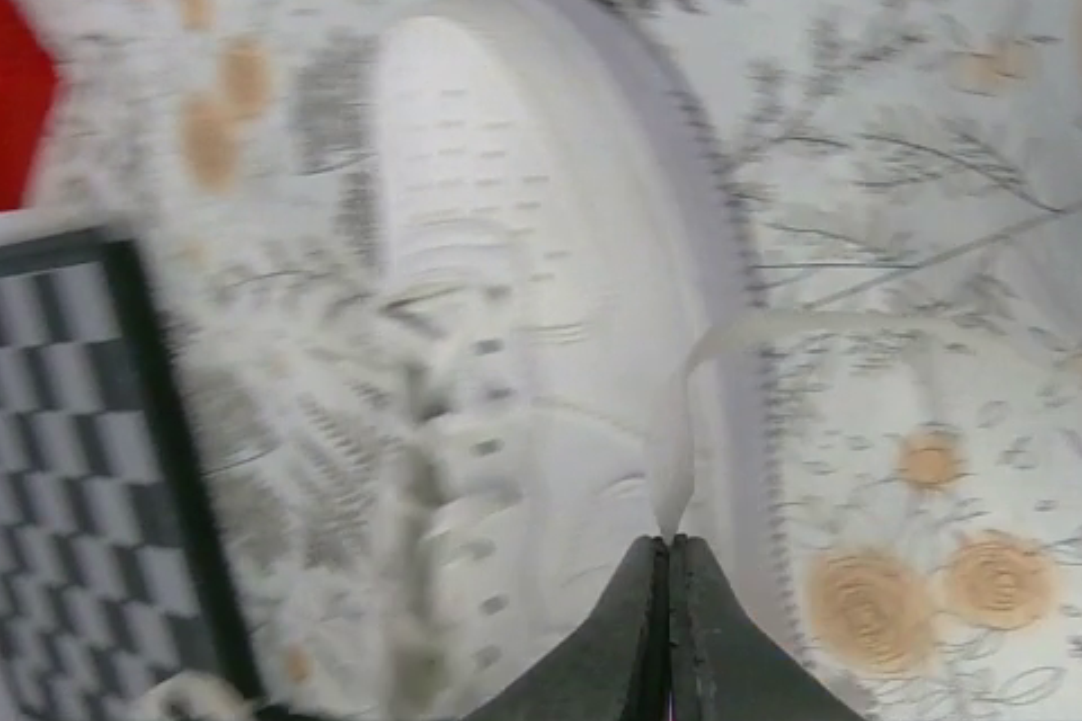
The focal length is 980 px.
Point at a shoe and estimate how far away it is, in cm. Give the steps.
Location: (564, 255)
Edges: (395, 351), (693, 342)
Apparent size = √((693 - 395)² + (351 - 342)²) = 298 px
Physical size ≈ 7.9 cm
Depth = focal length × physical size / apparent size = 980 × 7.9 / 298 = 26.0 cm
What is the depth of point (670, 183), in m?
0.257
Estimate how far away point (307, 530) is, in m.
0.447
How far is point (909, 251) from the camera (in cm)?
25.4
